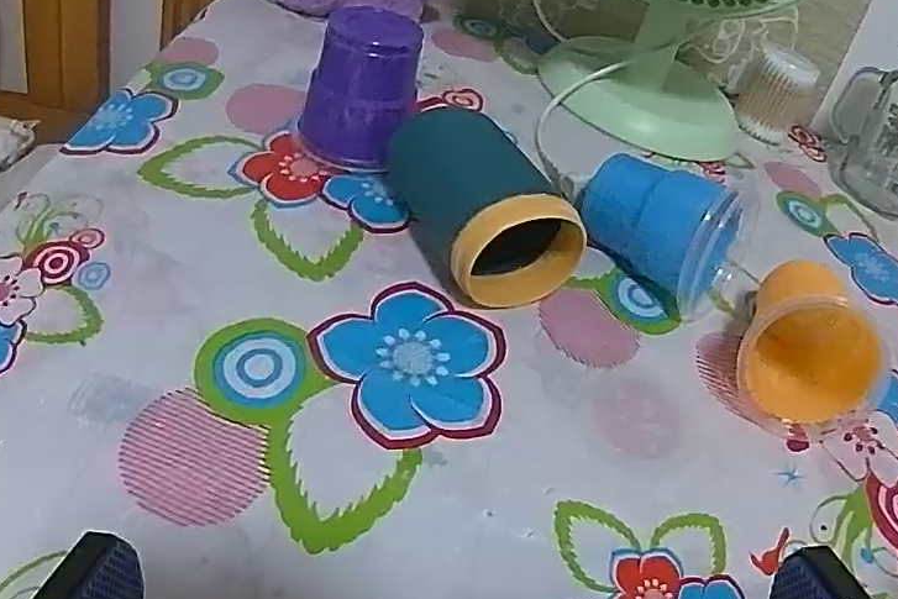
<question>To put the purple cup at pixel [360, 88] at the orange cup at pixel [808, 341], which way in the frame must it move? Pick up or down.
A. up
B. down</question>
<answer>B</answer>
<question>I'm curious, is the blue cup at pixel [660, 215] wider than 90 millimetres?
A. Yes
B. No</question>
<answer>B</answer>
<question>In the robot's view, is the purple cup at pixel [360, 88] narrower than 27 millimetres?
A. No
B. Yes</question>
<answer>A</answer>
<question>Going by the photo, to move the orange cup at pixel [808, 341] to where the blue cup at pixel [660, 215] is, would you go right or left?
A. right
B. left</question>
<answer>B</answer>
<question>To reach the purple cup at pixel [360, 88], which way would the blue cup at pixel [660, 215] need to slide across the image, right or left?
A. left
B. right</question>
<answer>A</answer>
<question>Tell me whether the purple cup at pixel [360, 88] needs to go down or up in the image to reach the blue cup at pixel [660, 215].
A. down
B. up</question>
<answer>A</answer>
